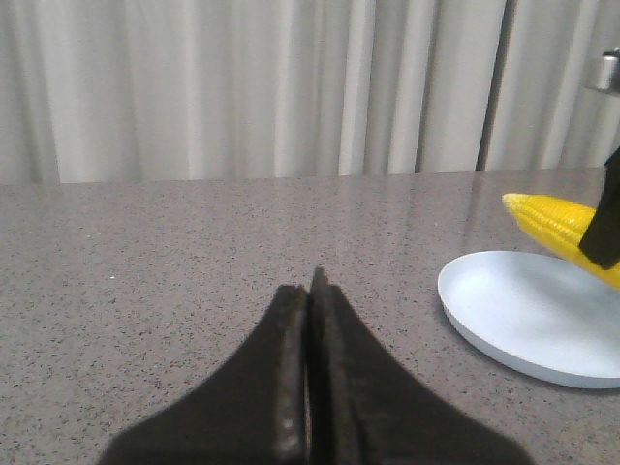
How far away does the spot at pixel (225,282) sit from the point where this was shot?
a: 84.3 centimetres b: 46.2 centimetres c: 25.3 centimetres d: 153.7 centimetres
b
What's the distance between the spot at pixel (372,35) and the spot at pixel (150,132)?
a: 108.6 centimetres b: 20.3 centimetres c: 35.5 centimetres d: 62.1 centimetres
c
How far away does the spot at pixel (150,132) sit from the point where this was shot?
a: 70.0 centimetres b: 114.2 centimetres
a
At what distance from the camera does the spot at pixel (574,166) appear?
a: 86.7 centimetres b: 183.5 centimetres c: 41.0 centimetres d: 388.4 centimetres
a
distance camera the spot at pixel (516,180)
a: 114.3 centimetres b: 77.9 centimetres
b
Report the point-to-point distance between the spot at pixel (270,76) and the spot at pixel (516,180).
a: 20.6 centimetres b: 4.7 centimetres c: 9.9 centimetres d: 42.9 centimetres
d
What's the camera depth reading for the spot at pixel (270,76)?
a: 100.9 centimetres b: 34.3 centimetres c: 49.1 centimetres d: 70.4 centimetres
d
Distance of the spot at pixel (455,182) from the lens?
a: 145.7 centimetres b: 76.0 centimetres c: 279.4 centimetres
b
